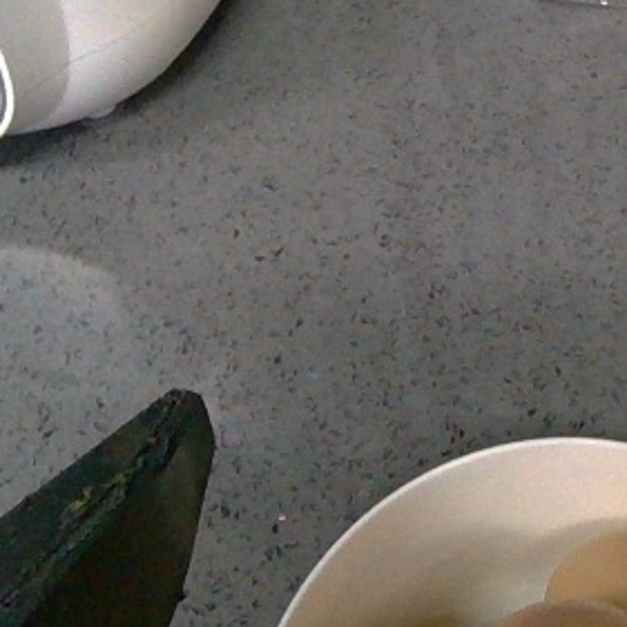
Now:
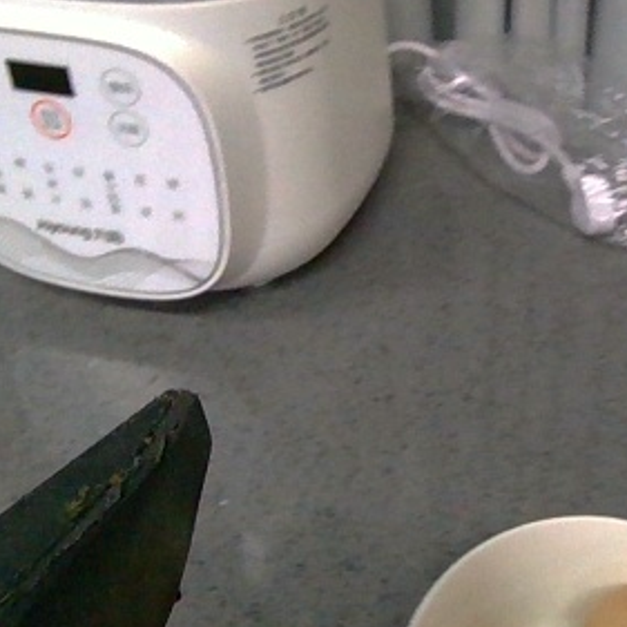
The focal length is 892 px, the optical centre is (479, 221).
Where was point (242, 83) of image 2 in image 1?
out of view
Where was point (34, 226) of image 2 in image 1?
out of view
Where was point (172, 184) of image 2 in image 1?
out of view
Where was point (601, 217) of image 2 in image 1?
out of view
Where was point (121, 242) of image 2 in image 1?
out of view
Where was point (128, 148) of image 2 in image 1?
out of view
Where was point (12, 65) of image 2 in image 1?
out of view
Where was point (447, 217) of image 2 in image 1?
out of view
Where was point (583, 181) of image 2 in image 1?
out of view
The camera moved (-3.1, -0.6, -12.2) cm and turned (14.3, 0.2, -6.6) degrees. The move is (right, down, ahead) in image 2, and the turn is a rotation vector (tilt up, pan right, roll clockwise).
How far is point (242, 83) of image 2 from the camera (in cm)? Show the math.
In image 1: out of view, so can't triangulate
Estimated depth ≈ 37.4 cm
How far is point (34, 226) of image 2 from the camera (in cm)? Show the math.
In image 1: out of view, so can't triangulate
Estimated depth ≈ 41.3 cm
